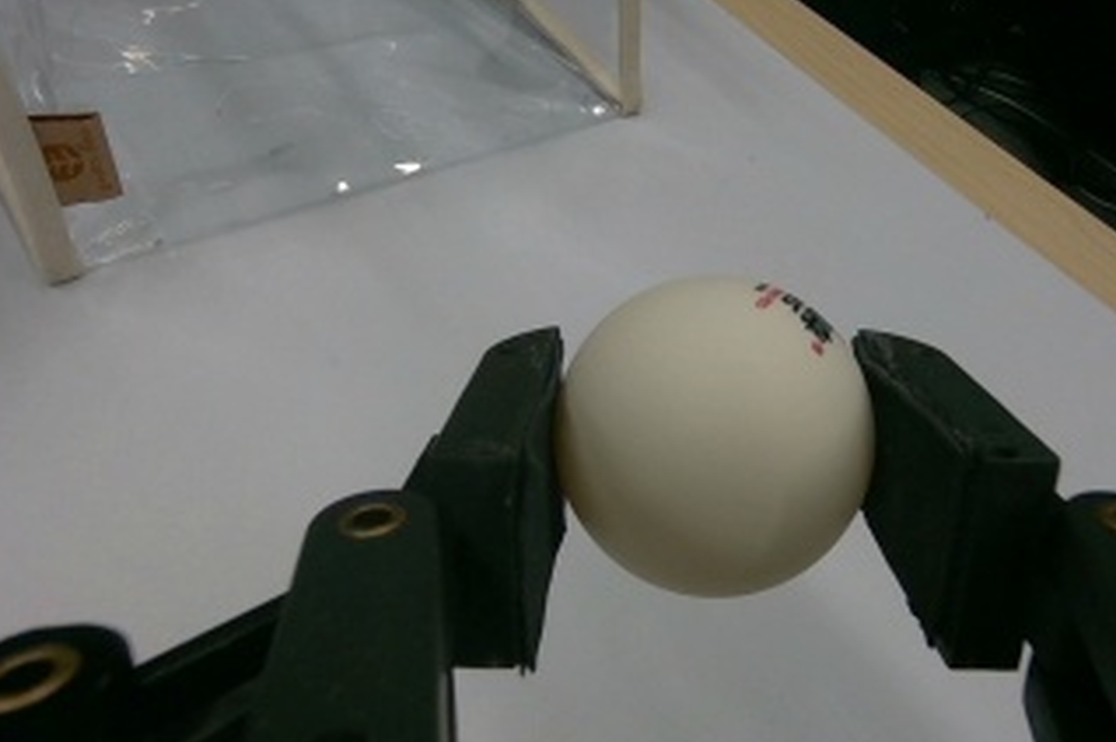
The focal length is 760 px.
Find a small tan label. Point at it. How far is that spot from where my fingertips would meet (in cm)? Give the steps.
Where the fingertips would meet: at (706, 389), depth ~ 11.2 cm
Small tan label: at (64, 159), depth ~ 23.0 cm
Ahead = object depth - fingertip depth = 23.0 - 11.2 = 11.8 cm
Right of the fingertips ~ -18.6 cm
Down from the fingertips ~ -6.3 cm
Total distance = sqrt(ahead**2 + right**2 + down**2) = sqrt(11.8**2 + (-18.6)**2 + (-6.3)**2) = 22.9 cm
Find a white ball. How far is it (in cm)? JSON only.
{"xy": [711, 435], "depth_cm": 8.1}
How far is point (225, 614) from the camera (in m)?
0.196
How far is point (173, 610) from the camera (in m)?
0.194
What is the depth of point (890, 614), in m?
0.229
